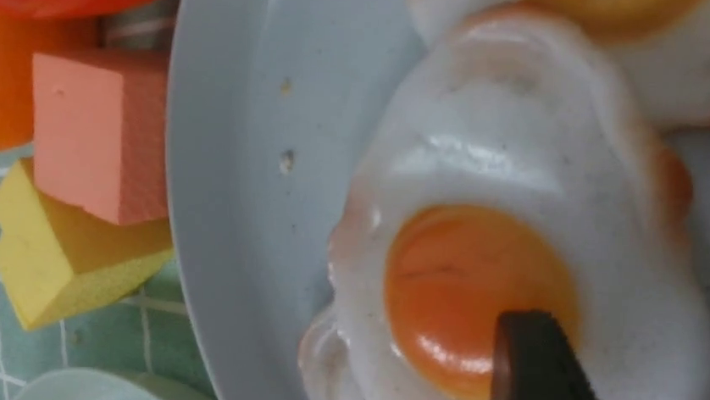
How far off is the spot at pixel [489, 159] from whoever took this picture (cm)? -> Roughly 13.8 centimetres.
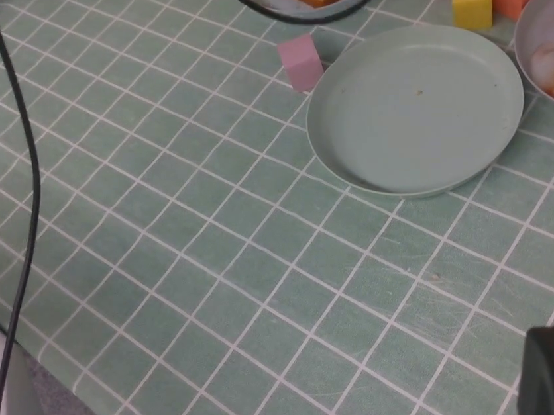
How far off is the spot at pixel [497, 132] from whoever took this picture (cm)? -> Roughly 50.3 centimetres.
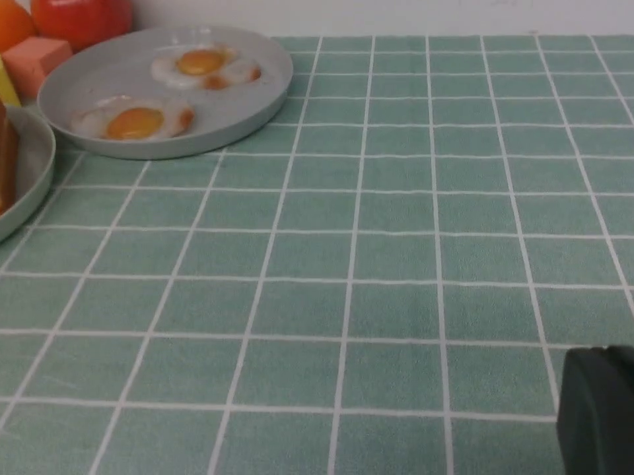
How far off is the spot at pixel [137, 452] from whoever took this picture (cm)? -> Roughly 26.1 centimetres.
